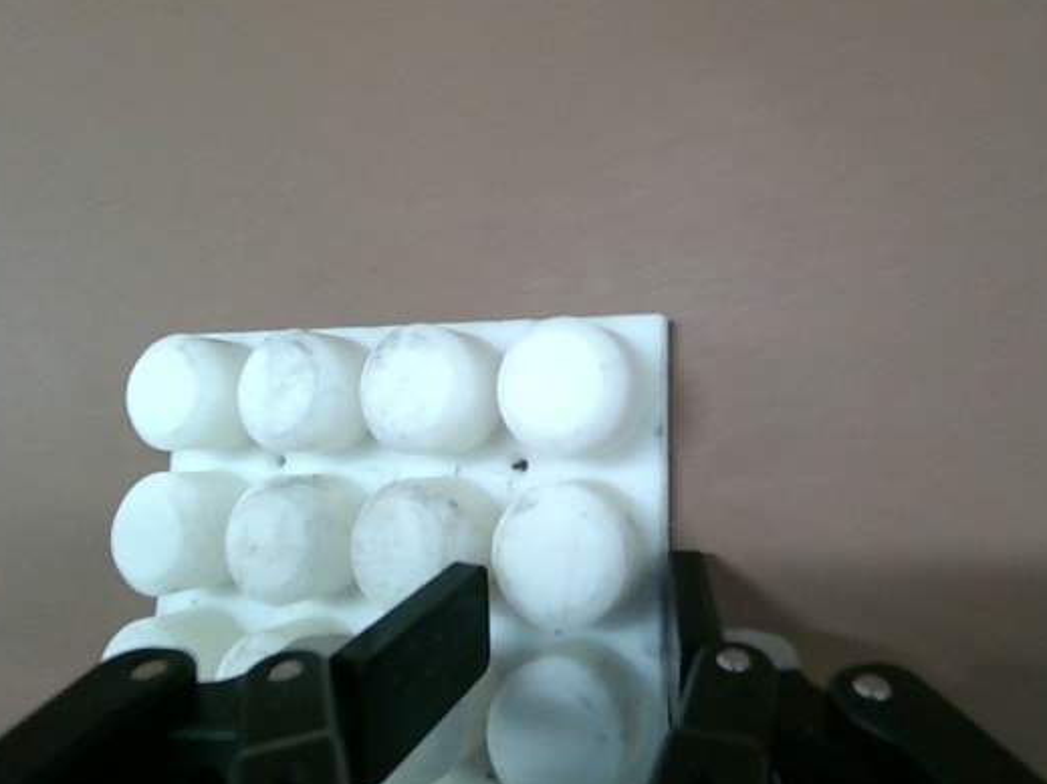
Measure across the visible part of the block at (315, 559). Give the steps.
Real size: about 12.3 cm
Edge pixels: (116, 563), (667, 553)
Apparent size = sqrt((667 - 116)^2 + (563 - 553)^2) = 551 px
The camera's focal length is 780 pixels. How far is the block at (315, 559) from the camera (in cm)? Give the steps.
Distance from the camera = focal length * real size / apparent size = 780 * 12.3 / 551 = 17.4 cm
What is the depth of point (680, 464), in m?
0.17
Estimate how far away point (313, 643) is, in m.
0.14
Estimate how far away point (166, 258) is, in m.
0.22
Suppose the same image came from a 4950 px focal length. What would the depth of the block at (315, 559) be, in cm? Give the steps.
Distance from the camera = focal length * real size / apparent size = 4950 * 12.3 / 551 = 110.5 cm
